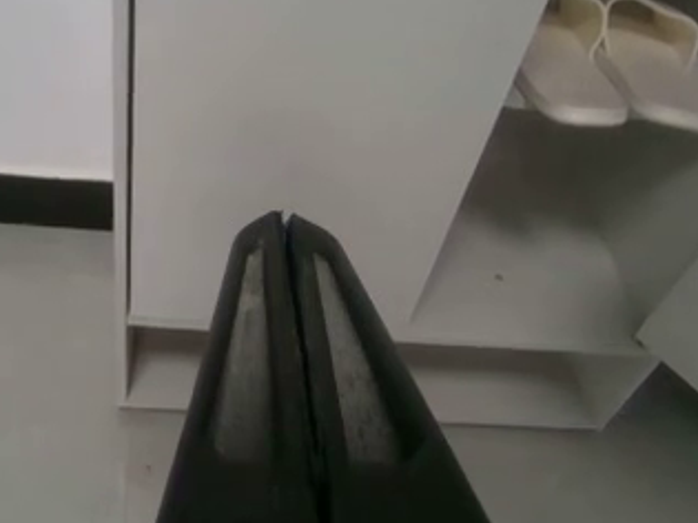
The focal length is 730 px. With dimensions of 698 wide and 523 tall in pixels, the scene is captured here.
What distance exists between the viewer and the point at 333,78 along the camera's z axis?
1.226 feet

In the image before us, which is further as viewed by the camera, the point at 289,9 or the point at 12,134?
the point at 12,134

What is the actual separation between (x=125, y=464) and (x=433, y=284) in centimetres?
27.5

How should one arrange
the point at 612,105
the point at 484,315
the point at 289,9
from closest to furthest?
1. the point at 289,9
2. the point at 612,105
3. the point at 484,315

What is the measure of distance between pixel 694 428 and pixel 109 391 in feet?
1.68

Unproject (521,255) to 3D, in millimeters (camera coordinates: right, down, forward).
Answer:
(139, -4, 637)

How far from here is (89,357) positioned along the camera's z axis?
0.59 metres

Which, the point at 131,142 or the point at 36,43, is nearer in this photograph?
the point at 131,142

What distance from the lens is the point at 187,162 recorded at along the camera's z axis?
391 millimetres

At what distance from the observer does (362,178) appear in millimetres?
424

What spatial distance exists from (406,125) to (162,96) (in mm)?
131

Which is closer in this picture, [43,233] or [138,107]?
[138,107]

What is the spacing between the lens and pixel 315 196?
0.43m

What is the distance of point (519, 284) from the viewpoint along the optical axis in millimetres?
611

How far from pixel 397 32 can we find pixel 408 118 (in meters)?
0.05

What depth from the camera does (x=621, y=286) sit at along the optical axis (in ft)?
2.09

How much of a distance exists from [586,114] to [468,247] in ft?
0.64

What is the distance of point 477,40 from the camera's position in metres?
0.38

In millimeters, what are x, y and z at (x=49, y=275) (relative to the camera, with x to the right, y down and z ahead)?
(-277, 13, 642)

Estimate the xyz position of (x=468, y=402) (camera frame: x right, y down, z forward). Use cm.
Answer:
(9.8, 12.0, 64.5)

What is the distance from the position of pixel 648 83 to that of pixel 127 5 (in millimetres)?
332

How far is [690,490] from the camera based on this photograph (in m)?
0.65

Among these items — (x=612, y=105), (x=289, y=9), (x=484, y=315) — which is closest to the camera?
(x=289, y=9)
